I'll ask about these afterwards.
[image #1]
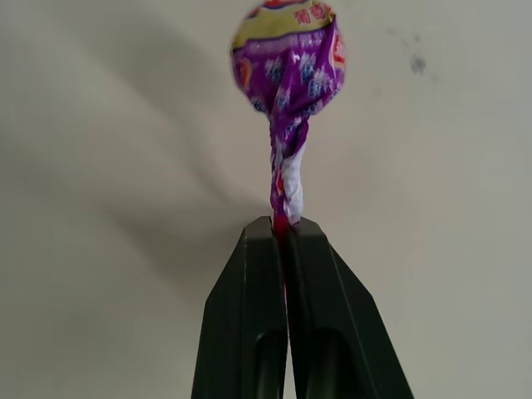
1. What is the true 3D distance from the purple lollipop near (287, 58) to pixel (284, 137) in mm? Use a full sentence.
The Euclidean distance from the purple lollipop near (287, 58) to pixel (284, 137) measures 18 mm.
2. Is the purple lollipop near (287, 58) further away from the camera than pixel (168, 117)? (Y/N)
N
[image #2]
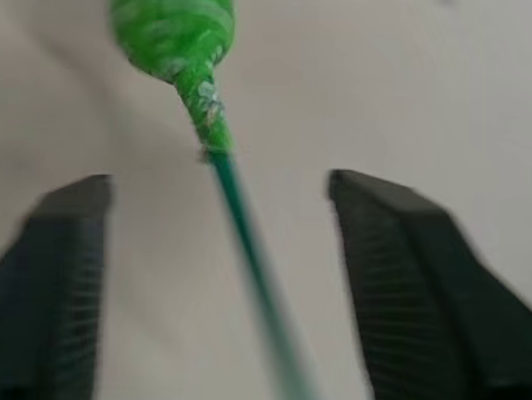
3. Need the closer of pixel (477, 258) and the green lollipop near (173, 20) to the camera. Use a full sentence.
Between pixel (477, 258) and the green lollipop near (173, 20), the one more in the foreground is pixel (477, 258).
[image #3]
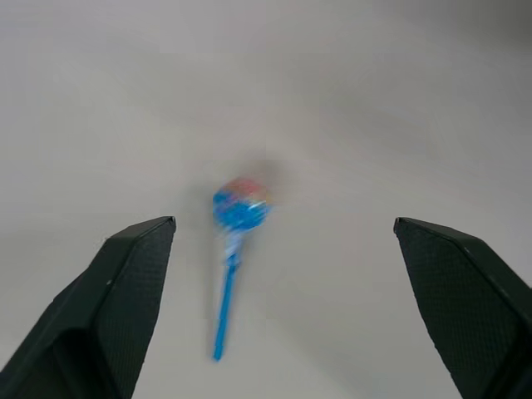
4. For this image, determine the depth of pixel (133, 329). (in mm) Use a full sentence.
Pixel (133, 329) appears at a camera distance of 71 mm.
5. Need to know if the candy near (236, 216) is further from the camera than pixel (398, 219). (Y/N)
Y
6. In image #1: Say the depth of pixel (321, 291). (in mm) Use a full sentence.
Pixel (321, 291) appears at a camera distance of 64 mm.
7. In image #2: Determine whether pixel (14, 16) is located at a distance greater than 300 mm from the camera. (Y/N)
N
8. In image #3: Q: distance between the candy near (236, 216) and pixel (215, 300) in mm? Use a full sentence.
The distance of the candy near (236, 216) from pixel (215, 300) is about 49 mm.
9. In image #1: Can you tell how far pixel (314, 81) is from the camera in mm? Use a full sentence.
Measured from the camera, pixel (314, 81) is 76 mm away.
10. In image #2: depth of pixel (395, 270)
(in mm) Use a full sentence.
Looking through the camera, pixel (395, 270) is about 79 mm away.
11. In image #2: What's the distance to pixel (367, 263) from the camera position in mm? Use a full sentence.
From the look of it, pixel (367, 263) is 90 mm from the camera.
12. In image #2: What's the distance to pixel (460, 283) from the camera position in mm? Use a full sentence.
Along the camera's viewing axis, pixel (460, 283) is 71 mm out.
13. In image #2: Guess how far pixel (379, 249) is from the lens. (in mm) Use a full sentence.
The distance from the camera to pixel (379, 249) comes out to 85 mm.
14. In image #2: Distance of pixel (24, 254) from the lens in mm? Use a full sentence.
The range from the camera to pixel (24, 254) is 70 mm.
